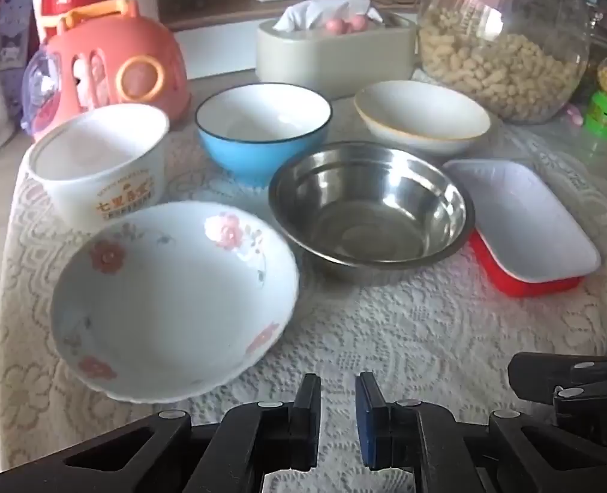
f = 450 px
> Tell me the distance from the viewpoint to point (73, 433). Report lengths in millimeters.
258 millimeters
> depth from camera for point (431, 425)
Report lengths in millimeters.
89 millimeters
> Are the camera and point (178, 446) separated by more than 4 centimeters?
yes
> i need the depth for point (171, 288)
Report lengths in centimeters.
35.2 centimeters
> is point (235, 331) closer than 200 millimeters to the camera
no
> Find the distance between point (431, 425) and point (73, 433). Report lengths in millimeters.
266 millimeters
